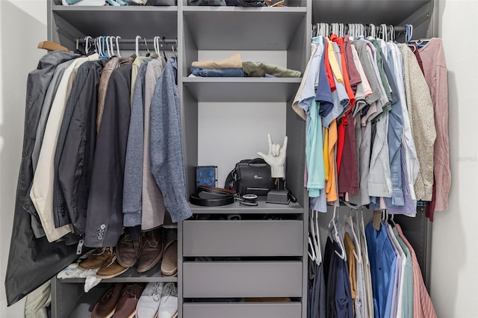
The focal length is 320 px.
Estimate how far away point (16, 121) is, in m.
1.393
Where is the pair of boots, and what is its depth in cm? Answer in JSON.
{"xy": [141, 250], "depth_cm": 154.8}
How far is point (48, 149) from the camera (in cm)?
118.7
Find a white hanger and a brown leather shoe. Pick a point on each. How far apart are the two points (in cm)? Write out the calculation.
White hanger: at (315, 237), depth ≈ 166.3 cm
Brown leather shoe: at (151, 250), depth ≈ 155.2 cm
Gap in the image plane ≈ 82.6 cm
Depth gap = 166.3 - 155.2 = 11.1 cm
Straight-line distance = √(gap in the image plane² + depth gap²) = √(82.6² + 11.1²) = 83.3 cm
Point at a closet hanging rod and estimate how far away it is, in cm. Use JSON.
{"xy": [134, 41], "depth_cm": 155.3}
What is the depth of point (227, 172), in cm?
190.0
